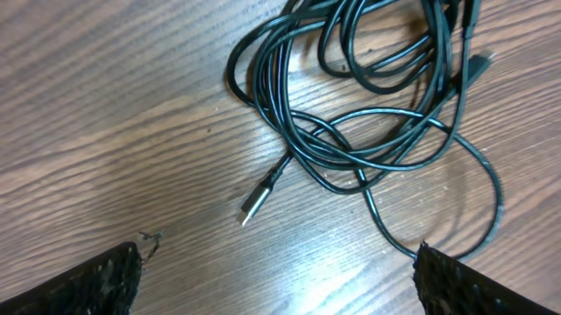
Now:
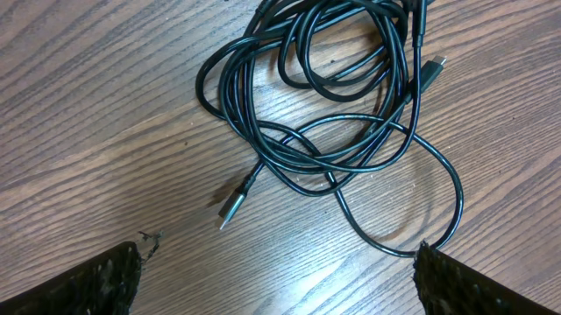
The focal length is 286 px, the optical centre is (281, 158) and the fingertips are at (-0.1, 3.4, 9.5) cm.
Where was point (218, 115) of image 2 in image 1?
[246, 101]
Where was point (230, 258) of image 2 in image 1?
[249, 256]
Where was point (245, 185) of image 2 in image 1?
[271, 179]
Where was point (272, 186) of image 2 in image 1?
[297, 181]
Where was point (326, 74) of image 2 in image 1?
[364, 63]
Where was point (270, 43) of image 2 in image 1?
[312, 23]
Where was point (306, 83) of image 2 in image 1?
[343, 72]
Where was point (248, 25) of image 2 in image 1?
[286, 4]
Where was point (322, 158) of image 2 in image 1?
[355, 154]
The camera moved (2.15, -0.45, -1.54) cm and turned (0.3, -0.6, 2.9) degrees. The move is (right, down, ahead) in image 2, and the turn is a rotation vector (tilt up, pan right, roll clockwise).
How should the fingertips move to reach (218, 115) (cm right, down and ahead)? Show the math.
In image 1: (246, 101)
Lens distortion: small
Without the rotation = (246, 101) rotated by (-0.3, 0.6, -2.9) degrees = (246, 104)
Disparity in x = 246 − 218 = 28 px
Pixels from centre = 246 − 281 = -35 px
Depth = (focal length × move right − pixels from centre × move ahead) / disparity = (286 × 2.15 − (-35) × (-1.54)) / 28 = (614.9 − 53.9) / 28 = 561 / 28 = 20.0 cm
Right of the camera = (x − centre x) × depth / focal length = (218 − 281) × 20.0 / 286 = -4.4 cm
Down from the camera = (y − centre y) × depth / focal length = (115 − 158) × 20.0 / 286 = -3.0 cm
From the fingertips = (right, down, depth) − fingertips = (-4.4, -3.0, 20.0) − (-0.1, 3.4, 9.5) = (-4.3, -6.4, 10.5) cm
Is that point where the fingertips would close? no
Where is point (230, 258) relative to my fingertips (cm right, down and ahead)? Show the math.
In image 1: (249, 256)
Lens distortion: small
Without the rotation = (249, 256) rotated by (-0.3, 0.6, -2.9) degrees = (257, 259)
Disparity in x = 257 − 230 = 27 px
Pixels from centre = 257 − 281 = -24 px
Depth = (focal length × move right − pixels from centre × move ahead) / disparity = (286 × 2.15 − (-24) × (-1.54)) / 27 = (614.9 − 36.96) / 27 = 577.94 / 27 = 21.4 cm
Right of the camera = (x − centre x) × depth / focal length = (230 − 281) × 21.4 / 286 = -3.8 cm
Down from the camera = (y − centre y) × depth / focal length = (258 − 158) × 21.4 / 286 = 7.5 cm
From the fingertips = (right, down, depth) − fingertips = (-3.8, 7.5, 21.4) − (-0.1, 3.4, 9.5) = (-3.7, 4.1, 11.9) cm
Is that point where the fingertips would close? no
